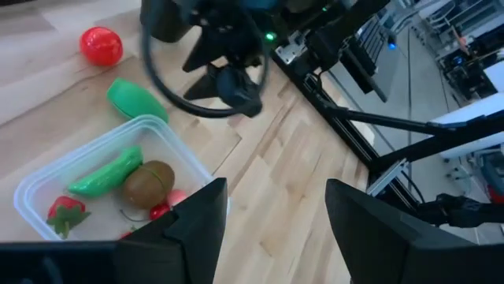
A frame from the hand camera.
The planar move that aligns the end effector with the red ball at (100, 40) is 23 cm left and 7 cm up.
Compared with the jaws, the brown kiwi ball at (147, 185) is off to the left.
In the gripper's forward direction, the gap from the tips to the red ball at (100, 40) measures 28 cm.
